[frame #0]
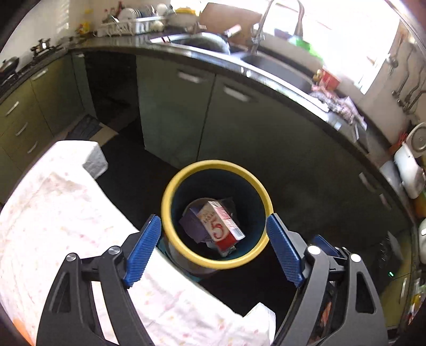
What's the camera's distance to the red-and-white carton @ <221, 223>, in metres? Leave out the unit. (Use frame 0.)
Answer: 0.358
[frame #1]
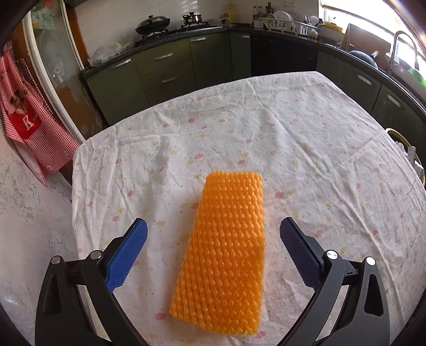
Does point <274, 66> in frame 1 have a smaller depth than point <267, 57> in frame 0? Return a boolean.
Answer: False
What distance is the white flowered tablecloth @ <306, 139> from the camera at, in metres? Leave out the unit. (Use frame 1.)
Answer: 0.203
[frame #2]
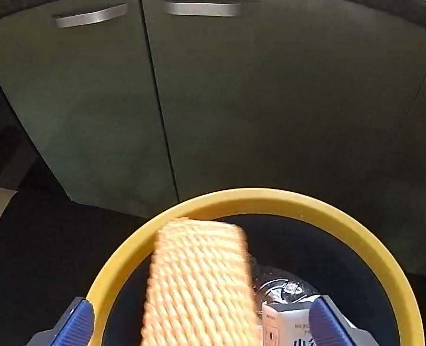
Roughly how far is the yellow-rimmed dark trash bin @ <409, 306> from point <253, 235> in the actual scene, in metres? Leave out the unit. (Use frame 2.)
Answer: 0.130
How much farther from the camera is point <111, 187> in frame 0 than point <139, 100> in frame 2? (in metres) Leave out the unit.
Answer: 0.434
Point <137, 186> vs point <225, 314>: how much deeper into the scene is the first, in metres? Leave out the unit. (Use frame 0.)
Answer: 0.794
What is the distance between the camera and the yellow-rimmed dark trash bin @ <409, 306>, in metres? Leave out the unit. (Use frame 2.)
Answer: 0.149
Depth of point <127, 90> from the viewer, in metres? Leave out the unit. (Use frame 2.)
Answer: 0.477
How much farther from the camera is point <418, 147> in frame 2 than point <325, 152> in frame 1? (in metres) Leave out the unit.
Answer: 0.208
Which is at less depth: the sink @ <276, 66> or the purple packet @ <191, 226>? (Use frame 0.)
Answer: purple packet
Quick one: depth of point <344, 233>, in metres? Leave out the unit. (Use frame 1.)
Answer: 0.121
